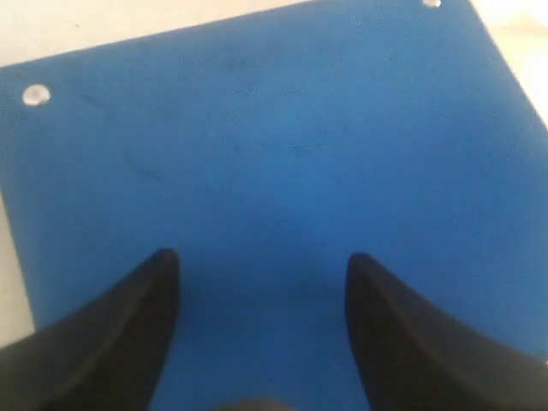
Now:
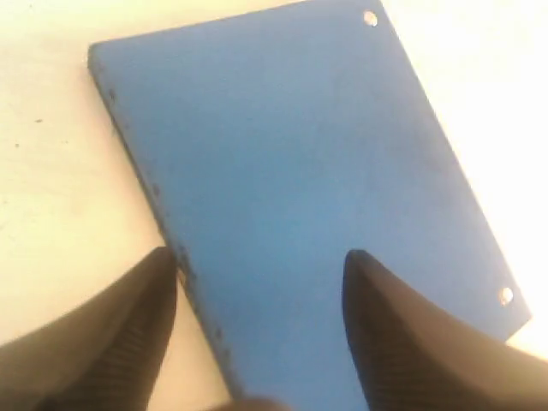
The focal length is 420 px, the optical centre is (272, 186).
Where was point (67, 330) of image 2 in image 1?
on the gripper
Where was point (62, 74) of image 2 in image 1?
out of view
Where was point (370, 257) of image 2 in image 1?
moved
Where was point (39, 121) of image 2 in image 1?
out of view
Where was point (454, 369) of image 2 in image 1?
on the gripper
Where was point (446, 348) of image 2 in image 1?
on the gripper
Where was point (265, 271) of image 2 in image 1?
out of view
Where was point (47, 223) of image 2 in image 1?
out of view
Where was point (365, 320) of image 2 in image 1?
on the gripper
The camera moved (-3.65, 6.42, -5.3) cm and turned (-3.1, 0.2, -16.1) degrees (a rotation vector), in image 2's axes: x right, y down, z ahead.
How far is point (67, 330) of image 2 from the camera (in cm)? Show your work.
Same point in image 1: it moves with the camera, so can't triangulate
Depth by eye ≈ 7.3 cm
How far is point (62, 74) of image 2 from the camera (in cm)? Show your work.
Same point in image 1: out of view, so can't triangulate
Depth by eye ≈ 16.8 cm
